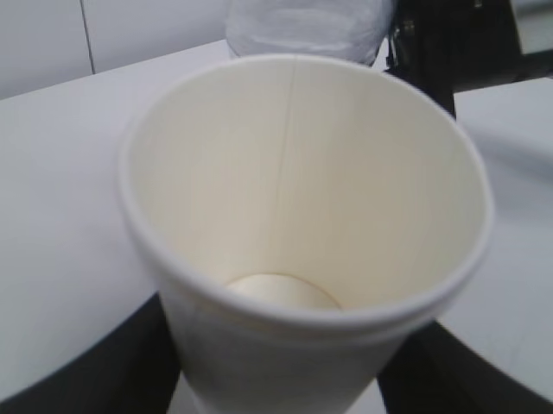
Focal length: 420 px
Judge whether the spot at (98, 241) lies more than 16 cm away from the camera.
Yes.
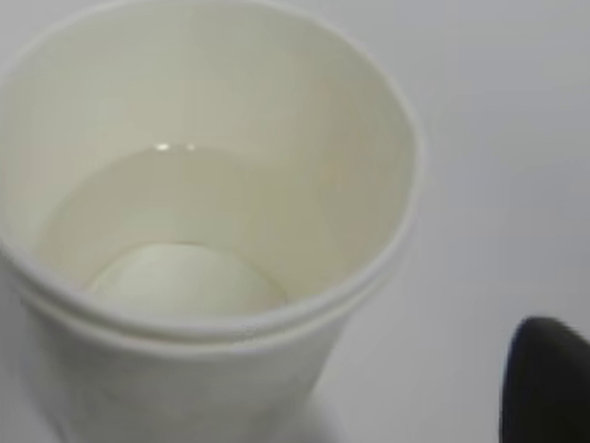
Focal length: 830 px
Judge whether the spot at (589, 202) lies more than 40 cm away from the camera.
No.
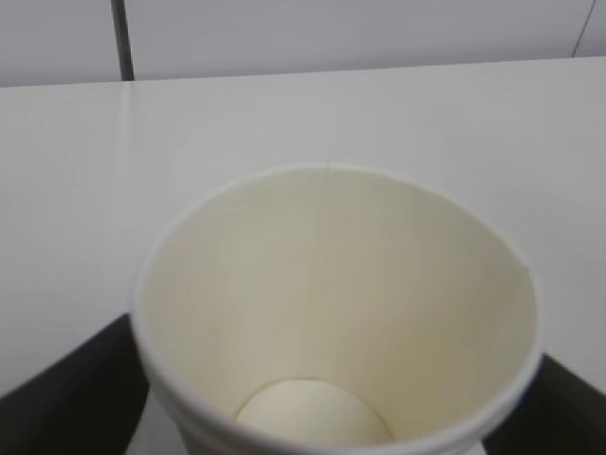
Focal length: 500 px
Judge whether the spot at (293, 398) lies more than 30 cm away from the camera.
No.
